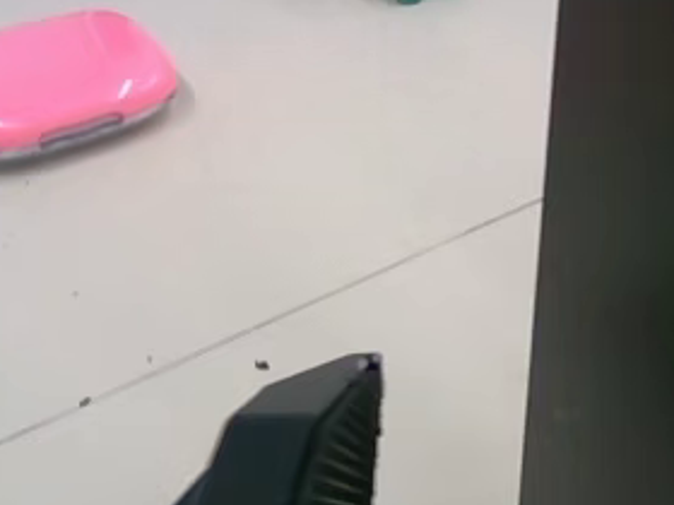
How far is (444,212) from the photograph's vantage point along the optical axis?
11.12 inches

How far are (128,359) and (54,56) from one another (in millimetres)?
155

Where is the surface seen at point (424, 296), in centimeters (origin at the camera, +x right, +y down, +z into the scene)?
(2.3, 1.2, 25.2)

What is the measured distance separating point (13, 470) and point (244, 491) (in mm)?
167

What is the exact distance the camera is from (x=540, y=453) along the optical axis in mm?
119

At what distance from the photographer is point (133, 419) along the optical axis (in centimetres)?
22.9

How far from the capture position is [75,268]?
281mm

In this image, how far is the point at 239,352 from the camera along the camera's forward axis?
9.62 inches

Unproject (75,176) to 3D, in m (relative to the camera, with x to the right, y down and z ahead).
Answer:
(-0.083, -0.024, 0.323)

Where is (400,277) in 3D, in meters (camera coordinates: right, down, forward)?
(0.017, 0.007, 0.260)

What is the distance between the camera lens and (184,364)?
24.3cm

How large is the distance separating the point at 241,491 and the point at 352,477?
0.047 ft

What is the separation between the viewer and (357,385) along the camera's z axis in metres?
0.086

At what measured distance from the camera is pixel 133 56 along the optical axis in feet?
1.161

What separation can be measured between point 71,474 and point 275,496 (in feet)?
0.529

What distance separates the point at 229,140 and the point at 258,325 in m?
0.100

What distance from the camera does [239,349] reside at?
0.804 feet
